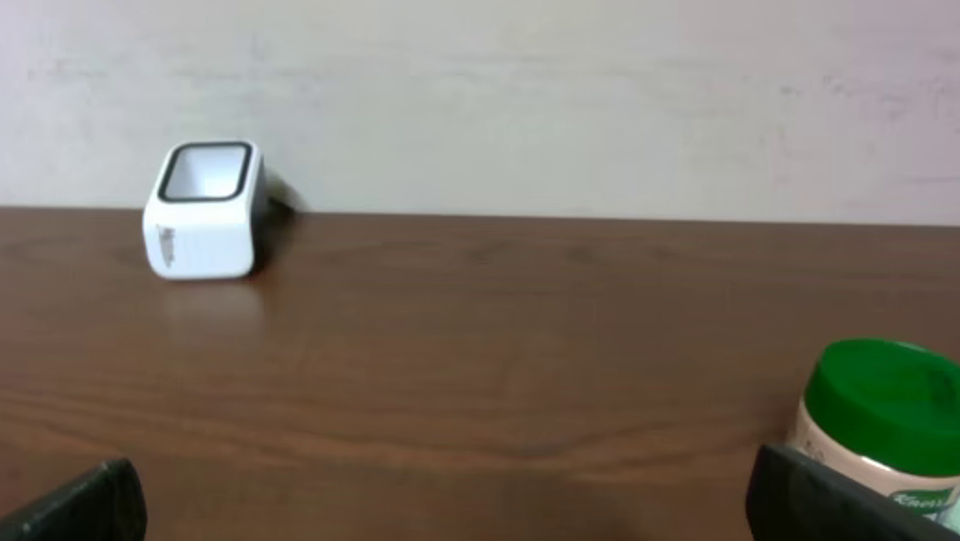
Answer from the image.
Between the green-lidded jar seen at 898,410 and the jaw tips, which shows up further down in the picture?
The jaw tips.

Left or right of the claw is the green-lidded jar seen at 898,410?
Right.

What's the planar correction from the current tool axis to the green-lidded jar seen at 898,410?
Right 7.3 inches, then down 2.9 inches.

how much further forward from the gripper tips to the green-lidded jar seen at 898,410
Approximately 5.0 inches.

